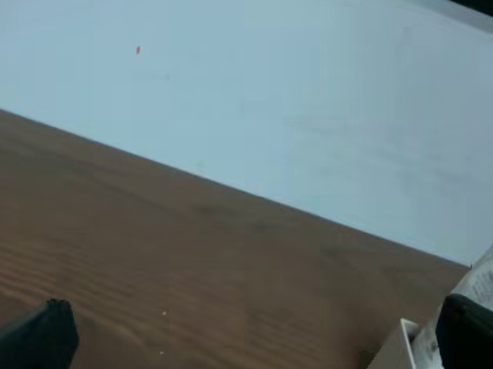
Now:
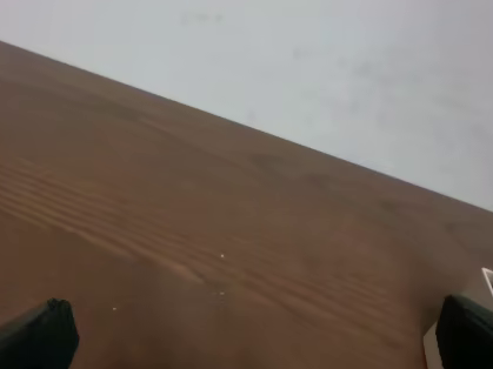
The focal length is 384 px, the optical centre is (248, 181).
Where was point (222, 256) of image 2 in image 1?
[164, 313]
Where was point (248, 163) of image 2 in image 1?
[196, 215]
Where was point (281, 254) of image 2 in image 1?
[223, 307]
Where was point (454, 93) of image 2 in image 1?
[386, 146]
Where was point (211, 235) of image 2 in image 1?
[154, 292]
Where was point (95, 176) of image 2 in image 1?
[39, 235]
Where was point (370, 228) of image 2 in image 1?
[311, 276]
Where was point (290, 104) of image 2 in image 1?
[237, 155]
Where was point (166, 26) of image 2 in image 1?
[117, 82]
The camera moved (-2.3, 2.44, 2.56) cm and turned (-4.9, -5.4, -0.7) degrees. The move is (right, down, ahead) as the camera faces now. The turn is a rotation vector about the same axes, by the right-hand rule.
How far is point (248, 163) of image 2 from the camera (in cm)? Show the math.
Same point in image 1: (196, 215)
Lens distortion: small
Without the rotation = (196, 215) rotated by (4.9, 5.4, 0.7) degrees = (232, 181)
Parallax in y = 181 - 163 = 18 px
Pixels from centre = 181 - 181 = 0 px
Depth = (focal length × move down - pixels from centre × move ahead) / parallax = (384 × 2.44 - 0 × 2.56) / 18 = (936.96 - 0) / 18 = 936.96 / 18 = 52.1 cm
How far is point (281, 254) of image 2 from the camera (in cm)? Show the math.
Same point in image 1: (223, 307)
Lens distortion: small
Without the rotation = (223, 307) rotated by (4.9, 5.4, 0.7) degrees = (258, 271)
Parallax in x = 258 - 281 = -23 px
Pixels from centre = 258 - 248 = 10 px
Depth = (focal length × move right - pixels from centre × move ahead) / parallax = (384 × (-2.3) - 10 × 2.56) / (-23) = (-883.2 - 25.6) / (-23) = -908.8 / (-23) = 39.5 cm
